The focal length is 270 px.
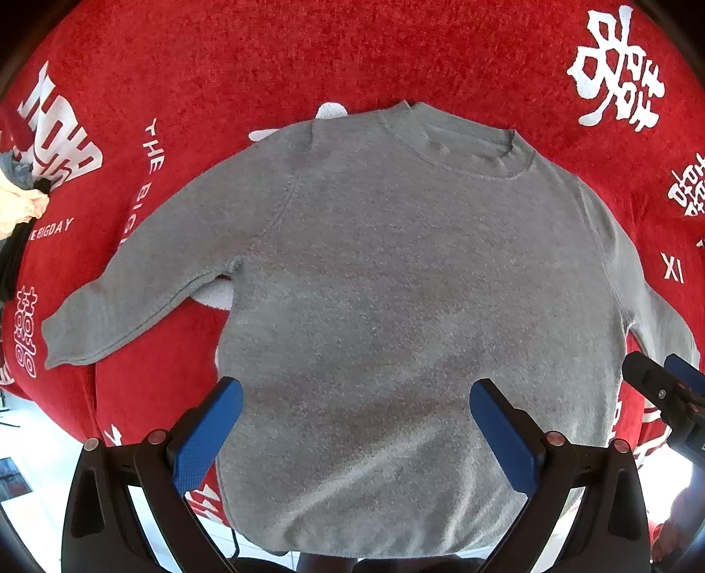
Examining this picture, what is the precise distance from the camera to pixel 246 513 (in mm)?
174

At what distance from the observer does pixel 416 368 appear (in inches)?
7.74

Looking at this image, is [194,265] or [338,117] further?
[338,117]

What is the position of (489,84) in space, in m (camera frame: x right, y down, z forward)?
(0.142, -0.228, 0.195)

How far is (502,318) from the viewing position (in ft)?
0.675

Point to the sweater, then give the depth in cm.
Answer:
(397, 309), 20.6 cm

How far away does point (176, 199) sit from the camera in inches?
9.54

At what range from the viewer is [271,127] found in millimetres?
268

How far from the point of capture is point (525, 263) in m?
0.219

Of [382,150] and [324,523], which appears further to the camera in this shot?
[382,150]

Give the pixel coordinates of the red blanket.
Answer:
[309,53]

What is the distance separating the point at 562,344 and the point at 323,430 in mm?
227

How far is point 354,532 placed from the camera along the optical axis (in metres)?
0.176

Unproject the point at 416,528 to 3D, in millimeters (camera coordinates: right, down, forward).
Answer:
(54, 201, 173)

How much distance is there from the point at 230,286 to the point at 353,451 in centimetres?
17.2

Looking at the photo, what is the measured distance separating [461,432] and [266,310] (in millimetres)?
179

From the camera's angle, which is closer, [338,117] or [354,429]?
[354,429]

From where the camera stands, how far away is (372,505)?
6.91 inches

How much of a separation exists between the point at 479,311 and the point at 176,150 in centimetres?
42.0
